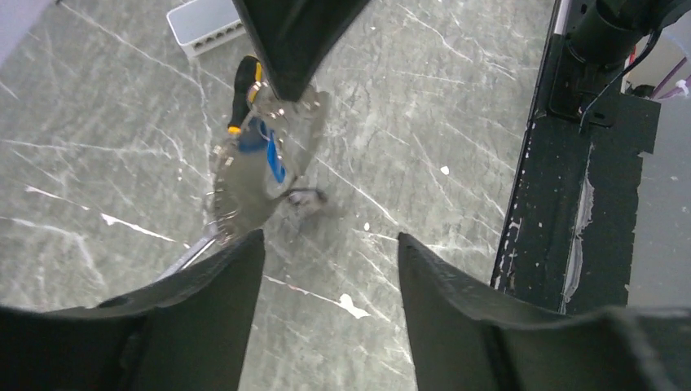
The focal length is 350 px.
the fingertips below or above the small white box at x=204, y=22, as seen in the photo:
below
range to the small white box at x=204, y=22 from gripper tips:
435 millimetres
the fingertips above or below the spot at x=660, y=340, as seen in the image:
above
